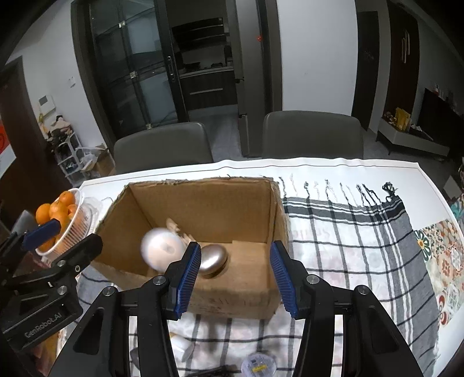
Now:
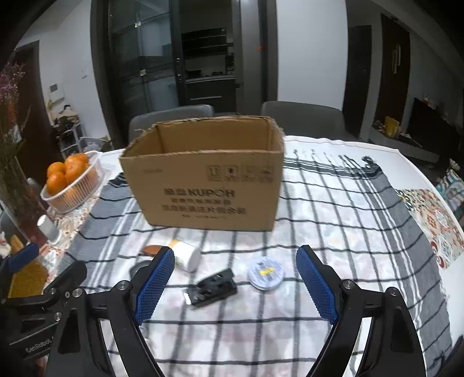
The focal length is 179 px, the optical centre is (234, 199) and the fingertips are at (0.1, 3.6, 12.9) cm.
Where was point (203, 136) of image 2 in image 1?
[186, 201]
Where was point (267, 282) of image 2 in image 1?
out of view
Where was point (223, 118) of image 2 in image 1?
[209, 178]
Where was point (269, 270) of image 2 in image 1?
[262, 367]
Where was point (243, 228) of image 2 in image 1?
[239, 314]
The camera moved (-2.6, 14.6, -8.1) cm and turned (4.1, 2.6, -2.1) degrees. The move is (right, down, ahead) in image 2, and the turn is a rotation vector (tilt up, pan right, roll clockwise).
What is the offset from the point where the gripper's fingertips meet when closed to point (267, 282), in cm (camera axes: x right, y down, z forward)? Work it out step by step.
Match in image 1: out of view, so can't triangulate
Estimated depth ≈ 21.4 cm
Right of the camera ≈ 4.3 cm
Down from the camera ≈ 10.8 cm
From the fingertips = (right, down, depth) − fingertips = (4.3, 10.8, 21.4) − (0.1, 3.6, 12.9) = (4.2, 7.2, 8.5) cm
Would the fingertips close on that exact spot? no
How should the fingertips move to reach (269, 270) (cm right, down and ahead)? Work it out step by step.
Match in image 1: (262, 367)
Lens distortion: too large to triangulate
Estimated depth ≈ 22.7 cm
Right of the camera ≈ 4.8 cm
Down from the camera ≈ 9.5 cm
From the fingertips = (right, down, depth) − fingertips = (4.8, 9.5, 22.7) − (0.1, 3.6, 12.9) = (4.7, 5.9, 9.8) cm
Would the fingertips close on that exact spot? no
